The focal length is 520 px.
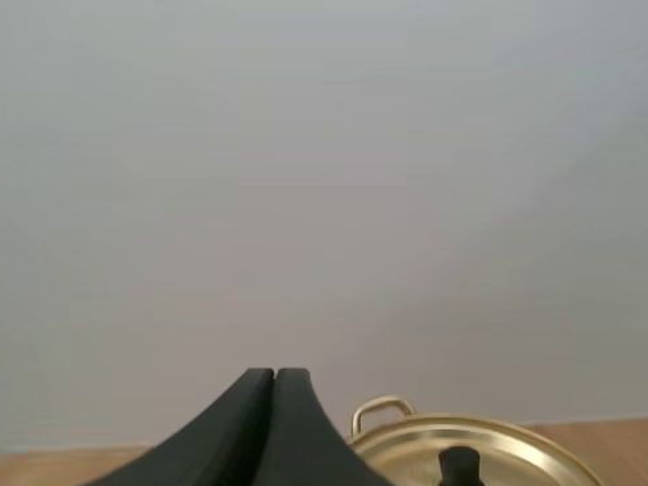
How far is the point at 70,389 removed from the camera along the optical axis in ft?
1.647

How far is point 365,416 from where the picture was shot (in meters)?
0.501

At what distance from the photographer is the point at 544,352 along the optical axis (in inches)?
19.18

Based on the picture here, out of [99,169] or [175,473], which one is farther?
[99,169]

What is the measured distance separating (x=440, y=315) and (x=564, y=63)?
24.5 cm

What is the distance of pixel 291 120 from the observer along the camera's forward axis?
0.449 meters

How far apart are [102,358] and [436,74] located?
1.335 feet

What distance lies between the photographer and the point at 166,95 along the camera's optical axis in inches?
17.51

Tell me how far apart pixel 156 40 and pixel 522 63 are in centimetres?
31.0

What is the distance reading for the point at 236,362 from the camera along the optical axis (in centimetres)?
49.5

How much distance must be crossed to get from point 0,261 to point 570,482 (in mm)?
499

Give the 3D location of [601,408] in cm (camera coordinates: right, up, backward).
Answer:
(27.3, -16.4, -49.5)

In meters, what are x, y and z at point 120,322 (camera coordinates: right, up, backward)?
(-0.194, -0.076, -0.488)

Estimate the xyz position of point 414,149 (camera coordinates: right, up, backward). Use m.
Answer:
(0.079, 0.082, -0.453)

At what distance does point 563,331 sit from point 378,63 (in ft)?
0.986

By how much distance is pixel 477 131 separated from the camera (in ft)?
1.473

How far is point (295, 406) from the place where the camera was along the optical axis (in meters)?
0.100

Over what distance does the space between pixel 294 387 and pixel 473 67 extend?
0.396 m

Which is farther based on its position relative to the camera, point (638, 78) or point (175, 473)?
point (638, 78)

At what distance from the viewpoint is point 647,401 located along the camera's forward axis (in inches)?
19.39

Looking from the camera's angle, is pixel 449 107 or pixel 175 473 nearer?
pixel 175 473
